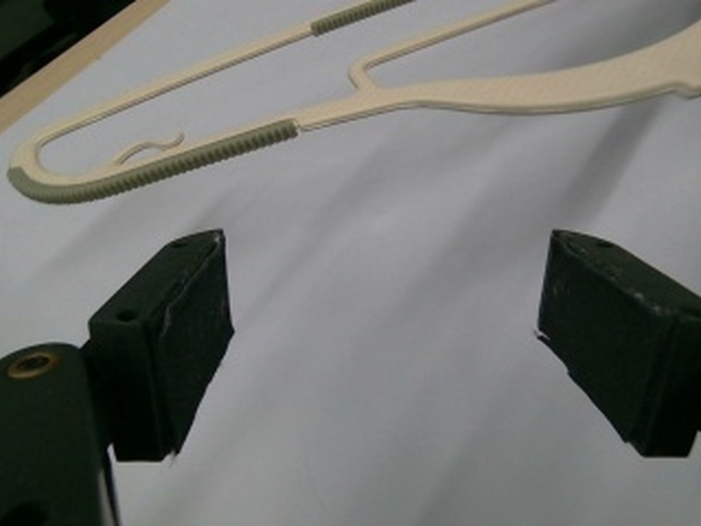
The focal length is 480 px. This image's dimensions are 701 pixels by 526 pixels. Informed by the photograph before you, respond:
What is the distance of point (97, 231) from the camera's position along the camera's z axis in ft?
0.85

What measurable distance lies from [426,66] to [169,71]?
0.19 meters

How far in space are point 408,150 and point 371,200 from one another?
1.44 inches

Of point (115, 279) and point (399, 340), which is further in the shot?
point (115, 279)

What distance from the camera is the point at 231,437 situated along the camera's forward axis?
17.7 cm

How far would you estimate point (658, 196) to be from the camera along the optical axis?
0.20 metres

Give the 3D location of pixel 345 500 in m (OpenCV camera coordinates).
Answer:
(-0.002, 0.078, 0.156)

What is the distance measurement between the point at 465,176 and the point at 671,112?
0.10 meters

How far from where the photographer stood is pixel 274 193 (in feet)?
0.80

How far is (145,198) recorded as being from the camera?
267mm

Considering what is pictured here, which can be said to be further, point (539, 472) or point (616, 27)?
point (616, 27)

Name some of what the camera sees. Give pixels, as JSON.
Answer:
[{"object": "hanger", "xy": [504, 93]}]

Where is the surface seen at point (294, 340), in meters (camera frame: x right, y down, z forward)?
(-0.023, 0.032, 0.194)

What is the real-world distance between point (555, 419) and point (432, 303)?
0.06m

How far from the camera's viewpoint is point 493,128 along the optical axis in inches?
9.39

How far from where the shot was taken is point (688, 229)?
0.18 metres

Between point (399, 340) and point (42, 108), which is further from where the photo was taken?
point (42, 108)

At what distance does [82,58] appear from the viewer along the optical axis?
1.406 ft
